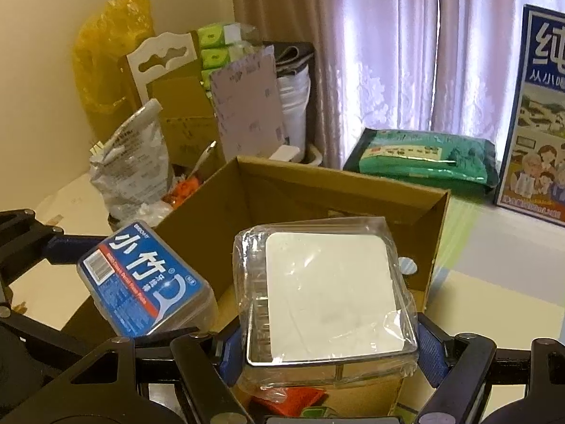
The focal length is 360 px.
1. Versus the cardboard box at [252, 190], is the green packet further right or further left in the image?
Right
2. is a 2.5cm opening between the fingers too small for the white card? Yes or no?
Yes
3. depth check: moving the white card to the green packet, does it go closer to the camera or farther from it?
Farther
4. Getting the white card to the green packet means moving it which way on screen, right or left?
Right
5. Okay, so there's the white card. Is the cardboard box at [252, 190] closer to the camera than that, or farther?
Farther
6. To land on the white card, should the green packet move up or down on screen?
Down
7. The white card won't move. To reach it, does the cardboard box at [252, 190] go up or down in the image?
Down
